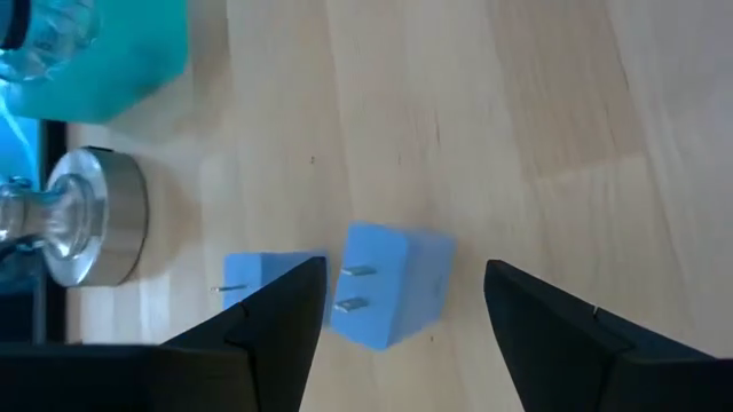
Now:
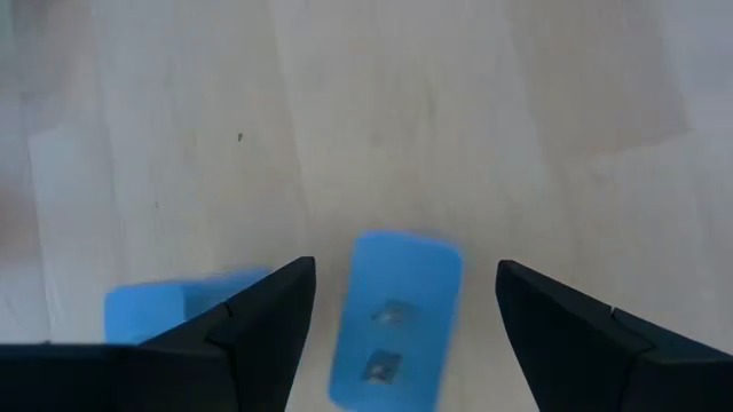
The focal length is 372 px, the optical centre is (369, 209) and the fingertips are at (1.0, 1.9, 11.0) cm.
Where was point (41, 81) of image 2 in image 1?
[208, 125]
